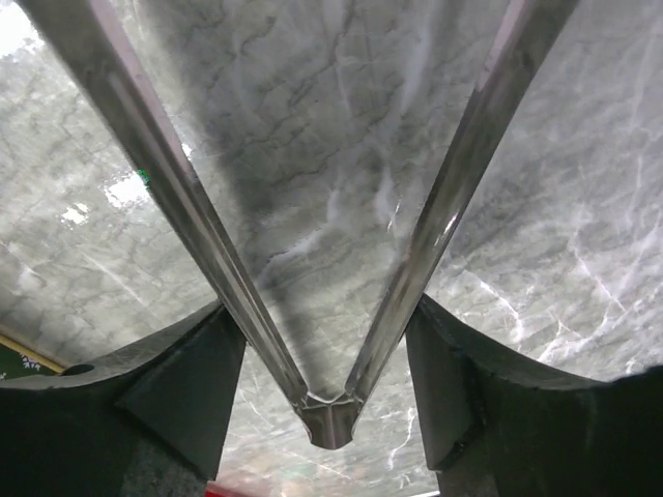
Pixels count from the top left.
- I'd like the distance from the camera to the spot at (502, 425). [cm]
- 5.9 centimetres
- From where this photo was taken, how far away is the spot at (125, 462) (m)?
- 0.068 metres
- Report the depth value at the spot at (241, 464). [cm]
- 27.7 centimetres
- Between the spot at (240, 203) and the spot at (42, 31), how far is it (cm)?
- 5.9 centimetres
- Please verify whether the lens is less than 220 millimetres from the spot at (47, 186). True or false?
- true
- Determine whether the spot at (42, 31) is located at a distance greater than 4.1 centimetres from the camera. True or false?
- true
